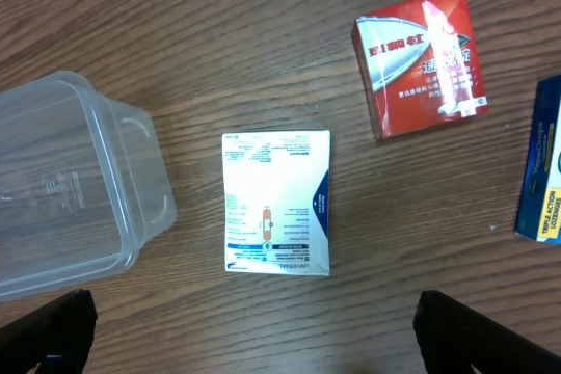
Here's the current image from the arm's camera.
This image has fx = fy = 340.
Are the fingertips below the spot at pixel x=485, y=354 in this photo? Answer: no
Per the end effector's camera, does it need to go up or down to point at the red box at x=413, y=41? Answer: up
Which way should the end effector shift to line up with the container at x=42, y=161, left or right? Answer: left
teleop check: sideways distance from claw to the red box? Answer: right 11.1 cm
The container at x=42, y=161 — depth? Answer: 33.1 cm
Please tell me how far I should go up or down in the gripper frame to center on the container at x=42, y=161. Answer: down 4.5 cm
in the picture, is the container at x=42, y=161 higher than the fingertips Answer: yes
